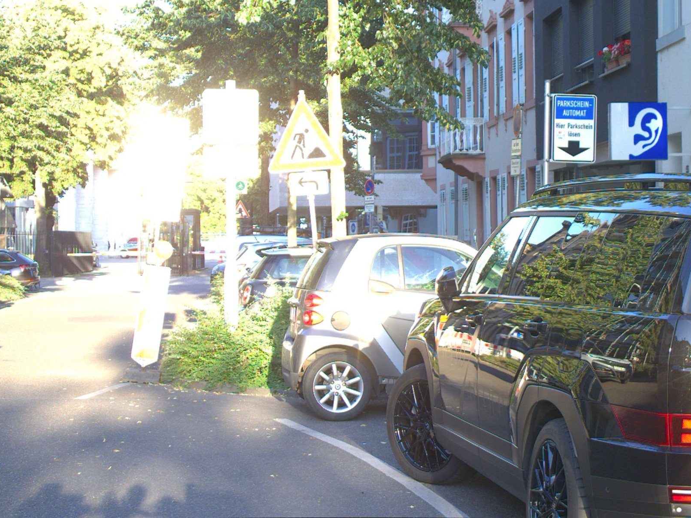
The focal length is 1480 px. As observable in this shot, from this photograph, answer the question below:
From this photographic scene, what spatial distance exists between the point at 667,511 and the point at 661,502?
0.12m

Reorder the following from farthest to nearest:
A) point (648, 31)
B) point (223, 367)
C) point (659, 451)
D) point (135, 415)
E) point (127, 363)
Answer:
point (648, 31) > point (127, 363) > point (223, 367) > point (135, 415) > point (659, 451)

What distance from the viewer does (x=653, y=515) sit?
534 centimetres

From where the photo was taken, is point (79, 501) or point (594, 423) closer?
point (594, 423)

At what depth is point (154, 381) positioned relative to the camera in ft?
52.7

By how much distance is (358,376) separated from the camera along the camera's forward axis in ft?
39.8

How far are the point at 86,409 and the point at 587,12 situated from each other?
56.1 feet

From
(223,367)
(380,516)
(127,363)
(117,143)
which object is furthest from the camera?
(117,143)

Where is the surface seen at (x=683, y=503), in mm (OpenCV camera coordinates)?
(1210, 871, 5305)

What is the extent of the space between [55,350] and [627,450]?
646 inches

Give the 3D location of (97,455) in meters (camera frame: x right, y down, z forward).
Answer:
(-1.71, 1.34, 10.20)

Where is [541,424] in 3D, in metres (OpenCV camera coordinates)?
(0.84, 0.70, 6.32)

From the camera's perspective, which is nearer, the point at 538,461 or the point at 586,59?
the point at 538,461

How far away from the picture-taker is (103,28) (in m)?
67.3

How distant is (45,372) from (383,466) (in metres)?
8.44

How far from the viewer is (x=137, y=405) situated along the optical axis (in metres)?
13.6

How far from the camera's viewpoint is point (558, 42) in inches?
1187

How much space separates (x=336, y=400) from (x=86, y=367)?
6.64 metres

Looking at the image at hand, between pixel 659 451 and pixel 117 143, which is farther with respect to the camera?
pixel 117 143

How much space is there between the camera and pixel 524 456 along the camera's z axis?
22.3 feet

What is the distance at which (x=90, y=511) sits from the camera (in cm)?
813

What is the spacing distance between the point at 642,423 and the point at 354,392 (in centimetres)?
687

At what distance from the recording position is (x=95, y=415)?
12.7 meters
